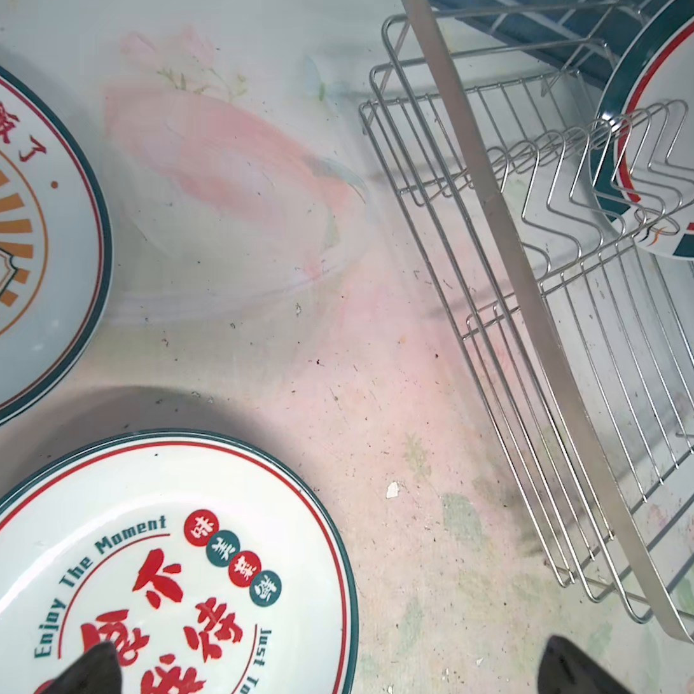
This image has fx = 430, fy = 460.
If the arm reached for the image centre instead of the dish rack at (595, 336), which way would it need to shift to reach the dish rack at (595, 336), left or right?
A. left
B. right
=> B
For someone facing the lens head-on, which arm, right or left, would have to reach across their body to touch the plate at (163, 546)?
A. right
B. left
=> B
